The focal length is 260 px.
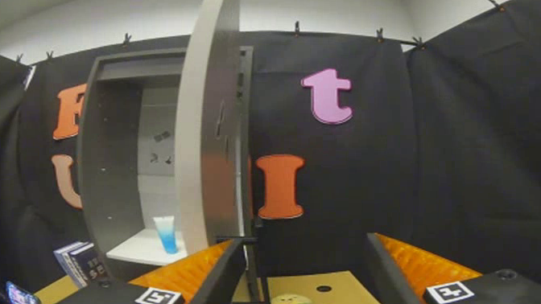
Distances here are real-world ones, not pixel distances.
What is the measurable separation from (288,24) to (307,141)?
1.25 m

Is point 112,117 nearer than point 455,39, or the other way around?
point 112,117

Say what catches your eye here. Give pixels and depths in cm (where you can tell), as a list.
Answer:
- grey cabinet (108, 158): 63.7 cm
- dark handle (258, 278)
- blue cup (167, 234)
- small coloured box (22, 297)

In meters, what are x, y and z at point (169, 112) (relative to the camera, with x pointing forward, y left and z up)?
(0.844, 0.347, 0.153)

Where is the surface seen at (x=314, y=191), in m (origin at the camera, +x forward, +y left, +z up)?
(0.970, -0.163, -0.169)

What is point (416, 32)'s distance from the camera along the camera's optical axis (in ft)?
5.91

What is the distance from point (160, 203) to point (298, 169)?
0.52m

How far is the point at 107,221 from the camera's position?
1.973ft

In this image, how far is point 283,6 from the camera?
1713 mm

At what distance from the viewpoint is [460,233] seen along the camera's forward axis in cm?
80.8

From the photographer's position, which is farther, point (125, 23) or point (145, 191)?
point (125, 23)

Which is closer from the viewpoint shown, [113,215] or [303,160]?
[113,215]

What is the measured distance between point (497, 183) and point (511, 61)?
52.2 centimetres

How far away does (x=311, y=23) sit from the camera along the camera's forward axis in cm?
172.8

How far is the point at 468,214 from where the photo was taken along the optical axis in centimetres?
78.2

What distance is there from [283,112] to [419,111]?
0.60 meters

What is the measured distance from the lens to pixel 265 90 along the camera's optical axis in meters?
1.00

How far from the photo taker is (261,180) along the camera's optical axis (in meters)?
0.98
